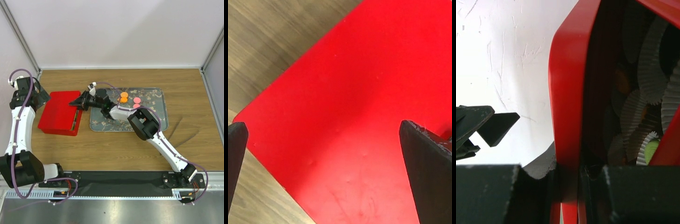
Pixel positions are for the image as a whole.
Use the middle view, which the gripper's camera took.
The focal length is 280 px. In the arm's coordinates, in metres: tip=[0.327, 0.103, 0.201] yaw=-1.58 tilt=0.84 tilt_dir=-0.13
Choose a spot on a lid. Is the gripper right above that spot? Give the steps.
Lid: pixel (393, 115)
Spot straight below the gripper: (307, 106)
Error right in the picture ≈ 0.082 m
Error up in the picture ≈ -0.009 m
Picture right, in the arm's axes = (cos(yaw), sin(yaw)) = (cos(-1.58), sin(-1.58)) = (-0.009, -1.000)
Picture up, in the arm's axes = (-sin(yaw), cos(yaw)) = (1.000, -0.009)
Move = error right * picture right + error up * picture up = 0.082 * (-0.009, -1.000) + (-0.009) * (1.000, -0.009) = (-0.010, -0.082) m
Target = tip + move = (0.327, 0.103) + (-0.010, -0.082) = (0.317, 0.021) m
Distance to move = sqrt((-0.010)^2 + (-0.082)^2) = 0.083 m
Lined up (within 0.02 m)? 0.083 >= 0.02, so no
